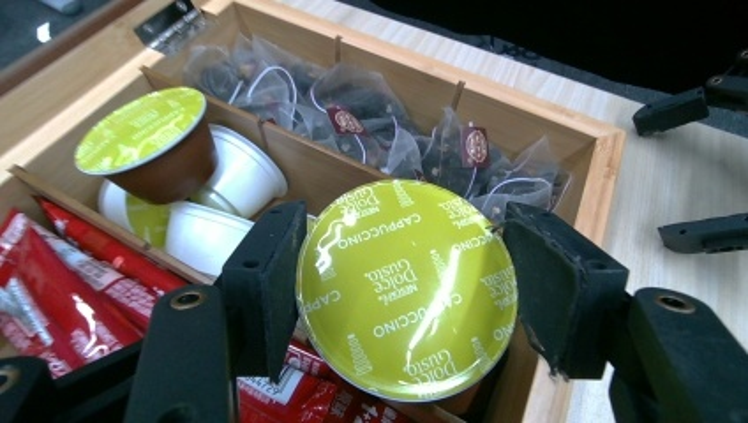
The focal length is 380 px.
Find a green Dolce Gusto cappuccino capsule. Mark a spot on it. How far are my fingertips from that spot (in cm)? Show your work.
Where the fingertips would meet: at (408, 233), depth: about 11.2 cm
Green Dolce Gusto cappuccino capsule: at (406, 284), depth: about 8.4 cm
Ahead = object depth - fingertip depth = 8.4 - 11.2 = -2.8 cm
Right of the fingertips: about -0.3 cm
Down from the fingertips: about 1.0 cm
Total distance = sqrt(ahead^2 + right^2 + down^2) = sqrt((-2.8)^2 + (-0.3)^2 + 1.0^2) = 3.0 cm
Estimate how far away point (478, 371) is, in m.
0.077
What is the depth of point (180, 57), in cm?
19.7
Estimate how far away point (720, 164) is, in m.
0.269
